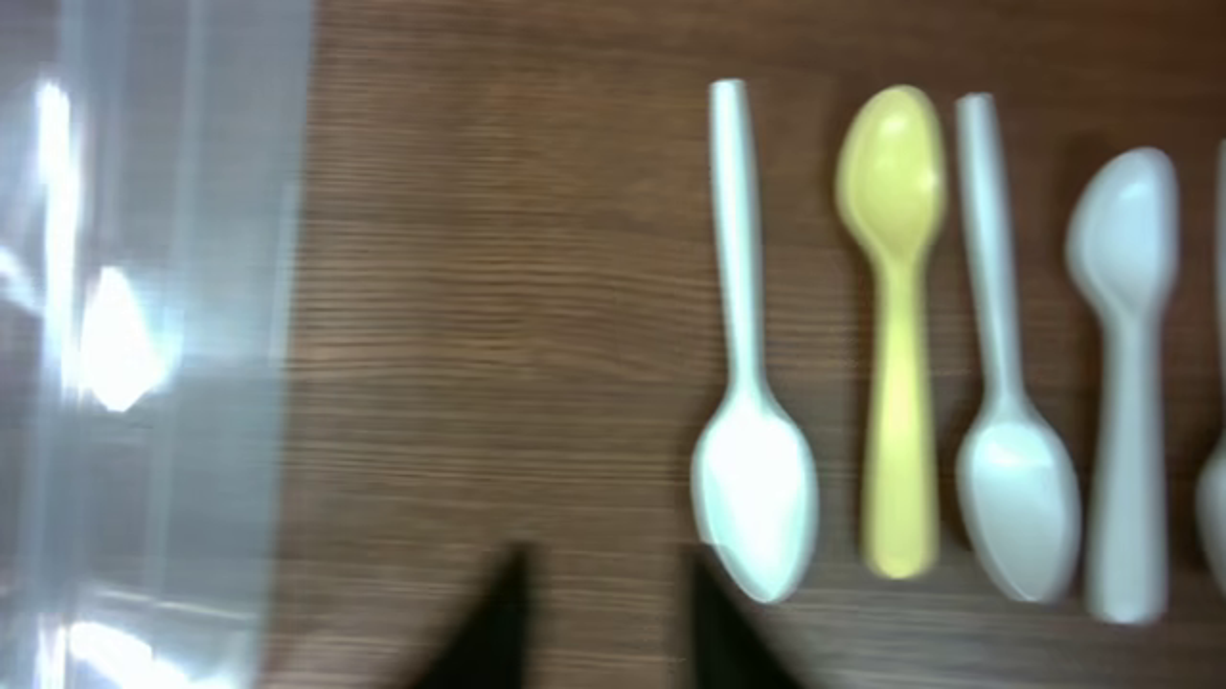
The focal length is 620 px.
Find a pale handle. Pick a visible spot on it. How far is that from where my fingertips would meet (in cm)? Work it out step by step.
Where the fingertips would meet: pixel (605, 570), depth ≈ 9.5 cm
Pale handle: pixel (1125, 563), depth ≈ 20.9 cm
Forward = object depth - fingertip depth = 20.9 - 9.5 = 11.4 cm
Right of the fingertips ≈ 17.6 cm
Down from the fingertips ≈ 4.0 cm
Total distance = √(forward² + right² + down²) = √(11.4² + 17.6² + 4.0²) = 21.3 cm
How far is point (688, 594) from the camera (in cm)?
20.8
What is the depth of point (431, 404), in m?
0.201
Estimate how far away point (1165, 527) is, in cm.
22.0
